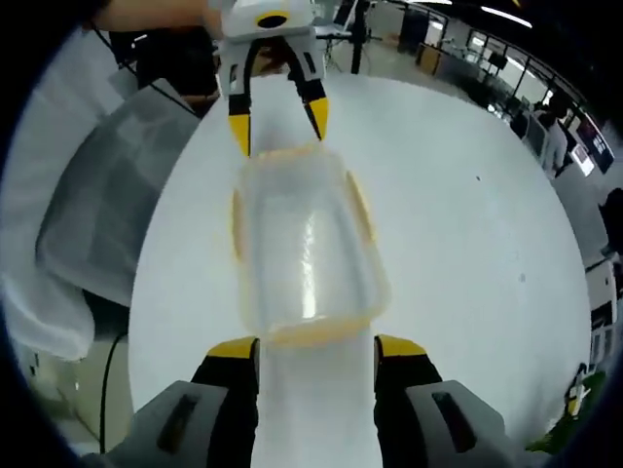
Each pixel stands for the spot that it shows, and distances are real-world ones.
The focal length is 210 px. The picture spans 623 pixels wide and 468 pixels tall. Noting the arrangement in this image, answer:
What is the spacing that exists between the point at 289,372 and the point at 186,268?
0.568ft

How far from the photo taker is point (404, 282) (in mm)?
217

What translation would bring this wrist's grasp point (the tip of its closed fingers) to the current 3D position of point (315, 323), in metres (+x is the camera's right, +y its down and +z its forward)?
(-0.010, 0.029, 0.070)

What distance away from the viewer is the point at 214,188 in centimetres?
27.7

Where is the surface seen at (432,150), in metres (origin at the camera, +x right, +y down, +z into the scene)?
(0.232, -0.175, 0.330)

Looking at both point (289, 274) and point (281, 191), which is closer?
point (289, 274)

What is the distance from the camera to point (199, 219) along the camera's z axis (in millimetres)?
252

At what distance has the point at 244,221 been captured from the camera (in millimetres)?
251

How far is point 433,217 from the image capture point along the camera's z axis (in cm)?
25.7

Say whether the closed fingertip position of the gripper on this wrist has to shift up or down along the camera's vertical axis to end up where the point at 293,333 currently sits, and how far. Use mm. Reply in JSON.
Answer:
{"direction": "down", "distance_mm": 40}

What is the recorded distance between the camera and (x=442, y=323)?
0.632 ft

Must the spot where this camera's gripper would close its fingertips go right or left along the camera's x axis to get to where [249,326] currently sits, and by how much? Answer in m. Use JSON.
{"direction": "left", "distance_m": 0.079}

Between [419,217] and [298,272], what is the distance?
17.7cm

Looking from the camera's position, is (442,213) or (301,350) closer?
(301,350)

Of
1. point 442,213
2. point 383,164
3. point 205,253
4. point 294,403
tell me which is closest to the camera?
point 294,403

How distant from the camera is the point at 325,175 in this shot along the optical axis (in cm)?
28.6

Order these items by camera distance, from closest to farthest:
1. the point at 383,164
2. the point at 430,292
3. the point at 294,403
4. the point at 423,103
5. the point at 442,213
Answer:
the point at 294,403 < the point at 430,292 < the point at 442,213 < the point at 383,164 < the point at 423,103

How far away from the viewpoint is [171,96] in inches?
11.63

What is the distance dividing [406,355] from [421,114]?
21.62 inches

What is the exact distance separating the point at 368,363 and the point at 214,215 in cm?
25.9

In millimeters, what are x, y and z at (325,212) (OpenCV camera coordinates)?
(14, -35, 257)

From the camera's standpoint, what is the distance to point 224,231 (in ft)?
0.80

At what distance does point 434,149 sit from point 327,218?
0.28 meters

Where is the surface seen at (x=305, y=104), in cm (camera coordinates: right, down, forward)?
(-1.0, -13.8, 17.9)

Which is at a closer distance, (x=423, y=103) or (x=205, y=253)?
(x=205, y=253)

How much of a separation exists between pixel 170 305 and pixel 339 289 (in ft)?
0.67

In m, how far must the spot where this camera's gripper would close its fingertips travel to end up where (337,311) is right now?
0.08
